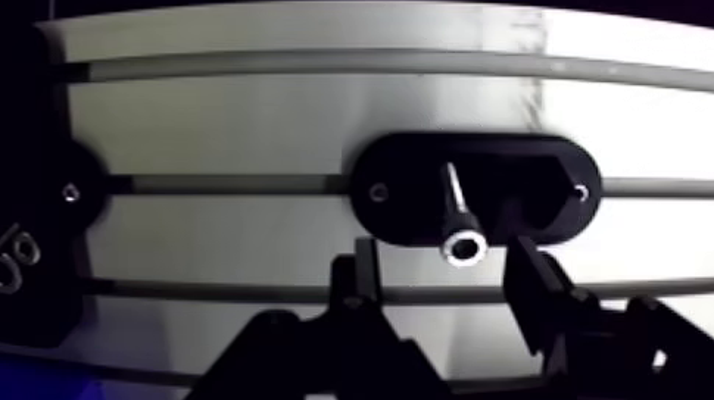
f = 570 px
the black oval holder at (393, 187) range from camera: 219 millimetres
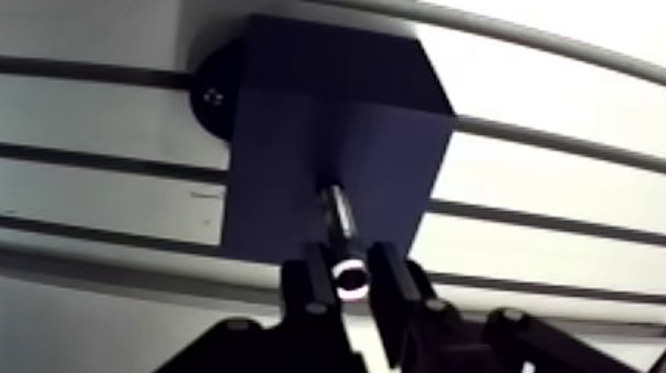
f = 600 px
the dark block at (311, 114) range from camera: 195 millimetres
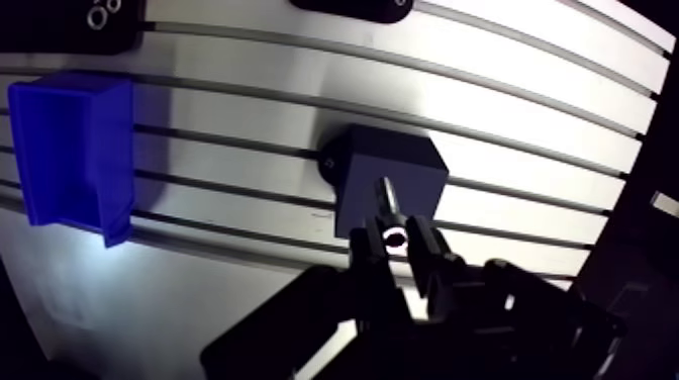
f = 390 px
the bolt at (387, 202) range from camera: 188 millimetres
